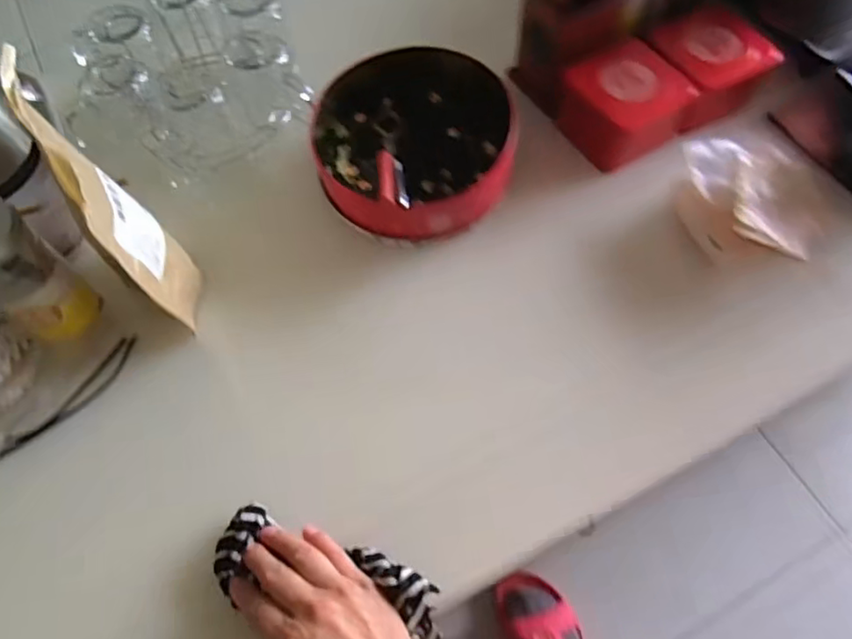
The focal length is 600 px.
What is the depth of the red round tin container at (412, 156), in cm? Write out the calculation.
Opposite edges: (310, 144), (517, 144)
Physical span ≈ 19.7 cm
Span in pixels = 517 − 310 = 207 px
Depth = focal length × physical span ÷ span in pixels = 600 × 19.7 ÷ 207 = 57.1 cm
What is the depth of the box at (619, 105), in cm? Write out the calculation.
Opposite edges: (574, 146), (663, 58)
Physical span ≈ 12.3 cm
Span in pixels = √((663 − 574)² + (146 − 58)²) = 125 px
Depth = focal length × physical span ÷ span in pixels = 600 × 12.3 ÷ 125 = 59.0 cm
